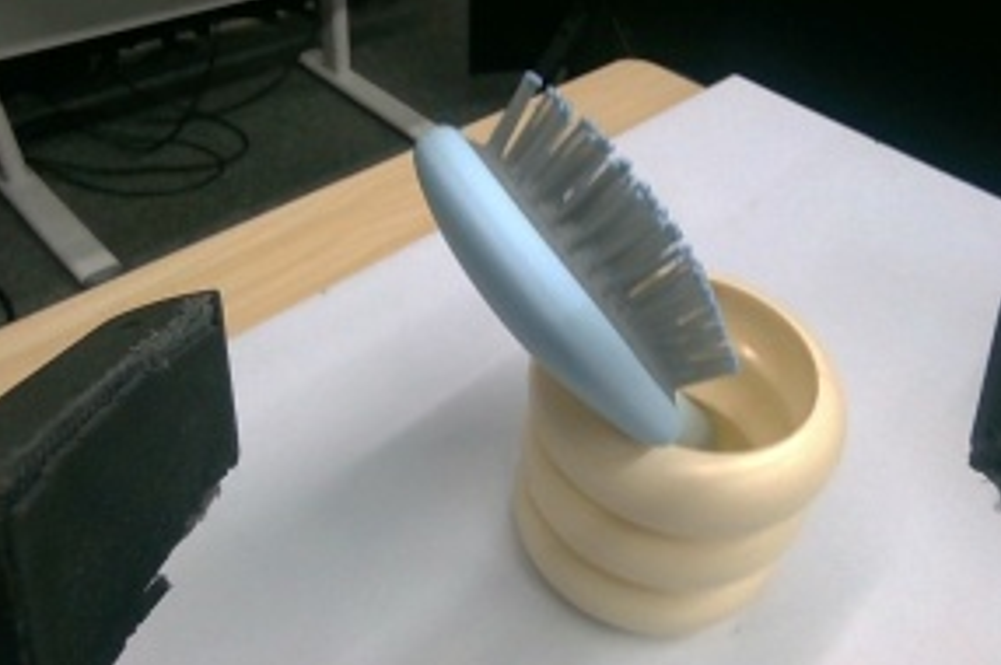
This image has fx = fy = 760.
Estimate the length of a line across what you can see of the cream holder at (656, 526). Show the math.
True size ≈ 12.4 cm
Edges: (521, 541), (842, 392)
Apparent size = √((842 − 521)² + (541 − 392)²) = 354 px
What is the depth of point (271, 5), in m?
2.058
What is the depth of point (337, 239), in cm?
44.8
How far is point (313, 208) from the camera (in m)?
0.468
